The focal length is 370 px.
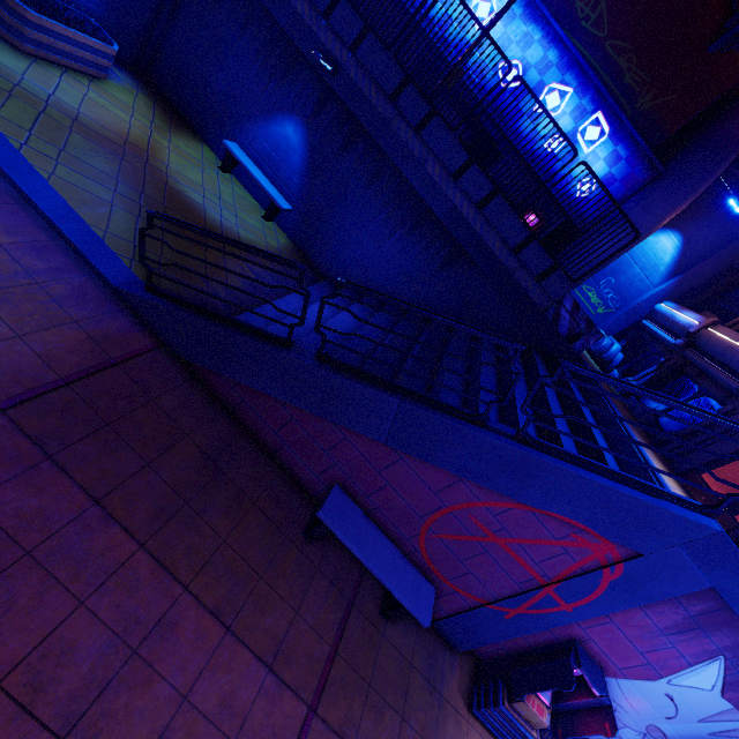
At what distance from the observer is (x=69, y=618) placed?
3.46m

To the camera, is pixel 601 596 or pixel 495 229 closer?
pixel 601 596

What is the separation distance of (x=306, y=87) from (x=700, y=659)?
46.8 feet

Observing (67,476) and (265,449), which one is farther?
(265,449)

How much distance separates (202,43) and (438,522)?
13.4m

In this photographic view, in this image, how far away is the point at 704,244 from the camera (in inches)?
743

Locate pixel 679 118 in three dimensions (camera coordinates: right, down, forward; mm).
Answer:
(11039, -8942, 13156)

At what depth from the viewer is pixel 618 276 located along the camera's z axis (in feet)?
67.2

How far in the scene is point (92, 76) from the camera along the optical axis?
8789 mm

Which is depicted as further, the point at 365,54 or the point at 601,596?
the point at 365,54

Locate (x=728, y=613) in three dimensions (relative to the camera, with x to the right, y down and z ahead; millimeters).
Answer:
(5052, 3442, 5207)

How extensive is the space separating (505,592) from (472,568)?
65 cm

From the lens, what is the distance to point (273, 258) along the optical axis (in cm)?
506

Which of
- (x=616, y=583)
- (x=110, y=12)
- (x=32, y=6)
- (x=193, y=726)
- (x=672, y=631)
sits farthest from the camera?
(x=110, y=12)

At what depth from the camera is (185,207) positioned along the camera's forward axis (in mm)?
8461

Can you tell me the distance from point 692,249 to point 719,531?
20814 mm

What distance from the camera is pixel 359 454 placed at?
18.8 ft

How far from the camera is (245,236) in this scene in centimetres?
966

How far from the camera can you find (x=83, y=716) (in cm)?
319

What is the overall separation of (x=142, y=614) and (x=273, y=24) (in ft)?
41.7

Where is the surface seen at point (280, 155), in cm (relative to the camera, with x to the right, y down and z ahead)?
(-258, -616, 1063)

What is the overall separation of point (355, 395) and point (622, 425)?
5817 mm

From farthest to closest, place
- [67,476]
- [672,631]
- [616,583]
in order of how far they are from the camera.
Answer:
[672,631], [616,583], [67,476]
